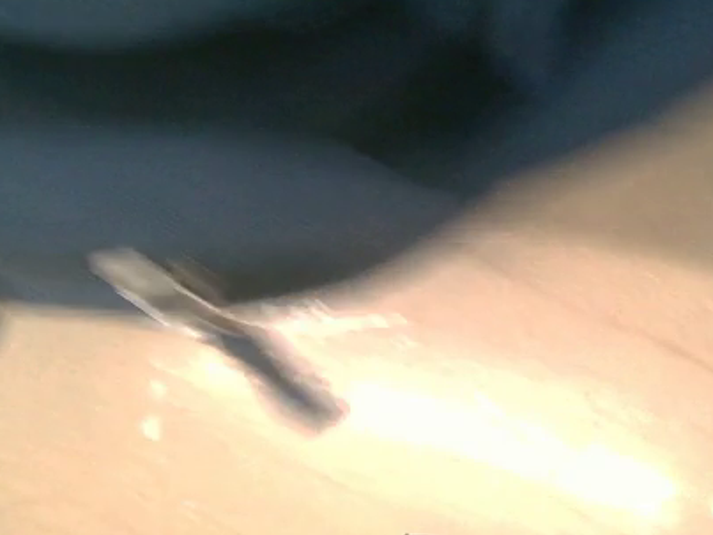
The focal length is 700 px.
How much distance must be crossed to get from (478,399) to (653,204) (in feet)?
0.186

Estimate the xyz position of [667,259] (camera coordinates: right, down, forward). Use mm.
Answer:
(62, -2, 134)

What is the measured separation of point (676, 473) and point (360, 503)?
7.7 centimetres

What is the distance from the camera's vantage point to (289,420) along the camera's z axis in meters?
0.177

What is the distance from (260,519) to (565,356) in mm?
96

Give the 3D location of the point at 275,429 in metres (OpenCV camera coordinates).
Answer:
(-0.021, 0.042, 0.179)

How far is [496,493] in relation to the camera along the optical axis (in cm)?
15.9

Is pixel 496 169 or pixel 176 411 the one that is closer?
pixel 496 169

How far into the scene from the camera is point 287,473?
0.181m

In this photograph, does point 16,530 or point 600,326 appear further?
point 16,530

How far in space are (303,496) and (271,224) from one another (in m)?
0.073

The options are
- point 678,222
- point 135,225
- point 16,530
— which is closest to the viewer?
point 678,222

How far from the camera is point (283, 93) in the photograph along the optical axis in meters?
0.153

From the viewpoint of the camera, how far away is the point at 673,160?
0.130 metres

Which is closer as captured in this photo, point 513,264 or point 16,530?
point 513,264

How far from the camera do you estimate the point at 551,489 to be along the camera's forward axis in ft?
0.505

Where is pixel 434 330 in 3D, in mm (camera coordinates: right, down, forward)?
(18, 14, 157)

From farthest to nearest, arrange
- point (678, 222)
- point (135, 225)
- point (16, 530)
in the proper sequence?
point (16, 530) > point (135, 225) > point (678, 222)

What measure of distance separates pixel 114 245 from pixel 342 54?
0.076 metres

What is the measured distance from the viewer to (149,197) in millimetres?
168

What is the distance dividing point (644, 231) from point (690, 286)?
0.014 m

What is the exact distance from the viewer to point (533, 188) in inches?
5.59

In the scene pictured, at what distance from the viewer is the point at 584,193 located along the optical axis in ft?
0.453
